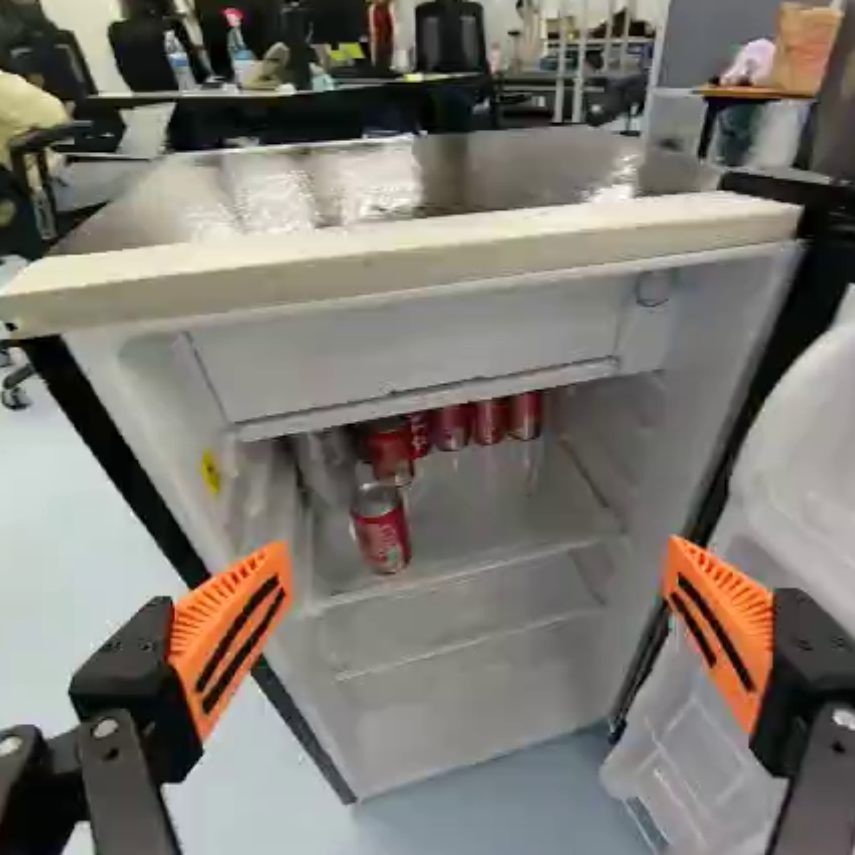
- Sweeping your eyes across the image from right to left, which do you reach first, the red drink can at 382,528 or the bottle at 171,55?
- The red drink can
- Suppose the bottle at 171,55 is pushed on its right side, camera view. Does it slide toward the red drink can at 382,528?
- No
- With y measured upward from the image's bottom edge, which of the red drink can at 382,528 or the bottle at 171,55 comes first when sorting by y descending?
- The bottle
